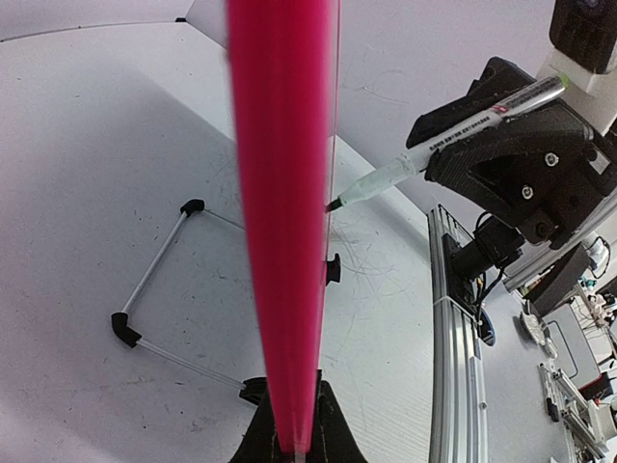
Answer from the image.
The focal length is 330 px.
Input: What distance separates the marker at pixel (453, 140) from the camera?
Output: 110mm
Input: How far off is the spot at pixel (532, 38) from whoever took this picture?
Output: 472mm
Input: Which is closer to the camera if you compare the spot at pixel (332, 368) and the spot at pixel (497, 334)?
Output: The spot at pixel (332, 368)
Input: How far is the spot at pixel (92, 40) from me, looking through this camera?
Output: 374mm
